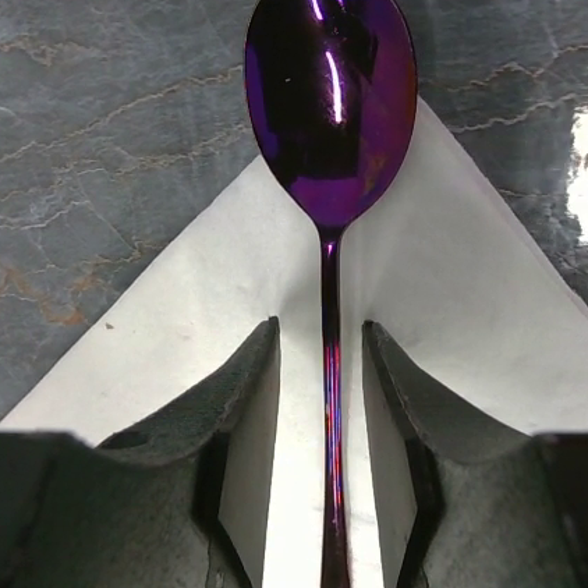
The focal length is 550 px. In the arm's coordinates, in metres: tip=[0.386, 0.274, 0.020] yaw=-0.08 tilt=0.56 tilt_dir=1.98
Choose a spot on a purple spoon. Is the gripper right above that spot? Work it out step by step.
Purple spoon: at (328, 66)
Spot straight below the gripper: (320, 334)
Gap right in the image ≈ 0.005 m
Gap up in the image ≈ 0.070 m
Image right, in the arm's axes = (cos(yaw), sin(yaw)) = (cos(-0.08), sin(-0.08)) = (0.997, -0.080)
Image up, in the arm's axes = (-sin(yaw), cos(yaw)) = (0.080, 0.997)
Move = gap right × image right + gap up × image up = 0.005 × (0.997, -0.080) + 0.070 × (0.080, 0.997) = (0.011, 0.069) m
New position = tip + move = (0.386, 0.274) + (0.011, 0.069) = (0.397, 0.343) m
Length of the move = √(0.011² + 0.069²) = 0.070 m
Lined up (within 0.02 m)? 0.070 ≥ 0.02, so no
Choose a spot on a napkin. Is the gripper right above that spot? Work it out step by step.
Napkin: at (443, 265)
Spot straight below the gripper: (320, 334)
Gap right in the image ≈ 0.031 m
Gap up in the image ≈ 0.022 m
Image right, in the arm's axes = (cos(yaw), sin(yaw)) = (cos(-0.08), sin(-0.08)) = (0.997, -0.080)
Image up, in the arm's axes = (-sin(yaw), cos(yaw)) = (0.080, 0.997)
Move = gap right × image right + gap up × image up = 0.031 × (0.997, -0.080) + 0.022 × (0.080, 0.997) = (0.033, 0.019) m
New position = tip + move = (0.386, 0.274) + (0.033, 0.019) = (0.419, 0.293) m
Length of the move = √(0.033² + 0.019²) = 0.038 m
Lined up (within 0.02 m)? 0.038 ≥ 0.02, so no
